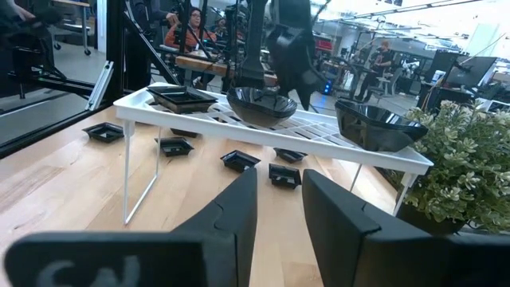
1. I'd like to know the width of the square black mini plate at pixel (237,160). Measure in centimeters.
around 5.6 cm
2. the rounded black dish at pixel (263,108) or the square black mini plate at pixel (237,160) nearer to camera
the rounded black dish
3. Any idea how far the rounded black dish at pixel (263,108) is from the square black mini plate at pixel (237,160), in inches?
around 9.5 in
